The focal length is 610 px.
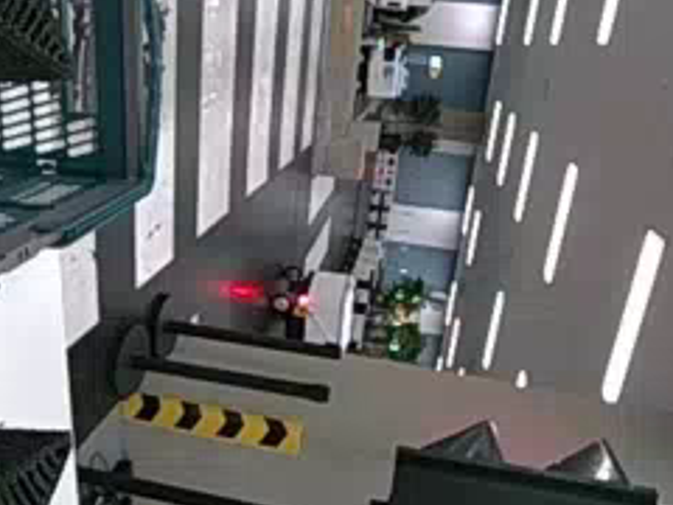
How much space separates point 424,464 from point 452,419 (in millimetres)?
1079

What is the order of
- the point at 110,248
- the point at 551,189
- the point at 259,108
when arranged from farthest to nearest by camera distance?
the point at 551,189
the point at 259,108
the point at 110,248

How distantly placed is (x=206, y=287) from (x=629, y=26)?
4.149 meters

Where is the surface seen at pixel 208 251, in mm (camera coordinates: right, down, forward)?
(-750, -8, 3525)

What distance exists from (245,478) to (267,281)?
2.798 metres

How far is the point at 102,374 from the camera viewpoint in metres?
2.392

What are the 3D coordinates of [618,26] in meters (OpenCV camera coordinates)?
(2.461, -1.983, 5.477)

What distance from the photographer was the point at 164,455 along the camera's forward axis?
267.9 cm

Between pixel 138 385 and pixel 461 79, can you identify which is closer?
pixel 138 385

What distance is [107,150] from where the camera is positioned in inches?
17.03

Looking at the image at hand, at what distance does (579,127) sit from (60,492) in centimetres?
641.0

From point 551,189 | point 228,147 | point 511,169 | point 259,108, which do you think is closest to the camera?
point 228,147

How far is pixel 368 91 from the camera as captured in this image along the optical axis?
8.962m

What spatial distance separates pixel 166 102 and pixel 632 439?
100.51 inches

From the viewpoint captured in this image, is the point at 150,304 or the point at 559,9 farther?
the point at 559,9

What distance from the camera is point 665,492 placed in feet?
8.019

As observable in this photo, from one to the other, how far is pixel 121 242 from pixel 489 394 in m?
1.874

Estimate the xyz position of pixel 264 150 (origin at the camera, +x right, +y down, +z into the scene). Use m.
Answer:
(-0.531, -0.753, 4.462)

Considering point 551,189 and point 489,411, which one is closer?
point 489,411

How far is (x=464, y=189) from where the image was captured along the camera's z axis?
1459.0 cm

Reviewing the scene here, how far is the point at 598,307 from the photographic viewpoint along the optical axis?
490.8 cm

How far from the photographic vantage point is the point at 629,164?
470.2 centimetres

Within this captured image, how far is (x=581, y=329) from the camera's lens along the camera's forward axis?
5.238m
